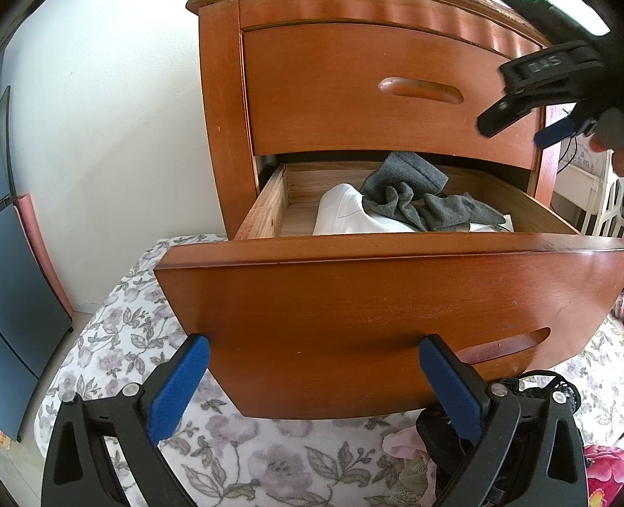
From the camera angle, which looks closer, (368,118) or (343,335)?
(343,335)

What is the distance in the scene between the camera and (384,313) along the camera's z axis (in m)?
0.101

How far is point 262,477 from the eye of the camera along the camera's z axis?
201mm

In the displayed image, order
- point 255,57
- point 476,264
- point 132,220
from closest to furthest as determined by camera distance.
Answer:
point 476,264 < point 255,57 < point 132,220

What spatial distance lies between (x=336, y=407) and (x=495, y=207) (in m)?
0.399

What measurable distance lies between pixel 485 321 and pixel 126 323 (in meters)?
0.589

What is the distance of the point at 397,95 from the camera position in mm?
222

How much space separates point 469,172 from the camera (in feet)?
1.187

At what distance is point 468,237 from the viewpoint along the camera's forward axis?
92 mm

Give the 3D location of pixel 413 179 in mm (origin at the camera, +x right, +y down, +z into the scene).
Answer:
(121, -90, 277)

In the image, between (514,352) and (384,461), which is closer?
(514,352)

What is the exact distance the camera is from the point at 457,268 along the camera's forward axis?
88 mm

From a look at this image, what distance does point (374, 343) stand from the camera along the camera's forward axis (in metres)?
0.112

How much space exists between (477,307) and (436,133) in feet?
0.735

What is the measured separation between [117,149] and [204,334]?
85.7cm

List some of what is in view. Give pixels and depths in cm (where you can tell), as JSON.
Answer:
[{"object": "floral bedding", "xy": [120, 351], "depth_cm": 35.2}, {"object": "dark panel", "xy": [13, 302]}, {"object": "grey underwear", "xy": [421, 203], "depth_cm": 28.1}, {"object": "white garment", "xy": [347, 215], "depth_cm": 23.8}]

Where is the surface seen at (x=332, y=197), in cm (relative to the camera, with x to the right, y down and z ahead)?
(2.3, -6.5, 28.4)

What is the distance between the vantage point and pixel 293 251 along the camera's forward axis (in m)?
0.092
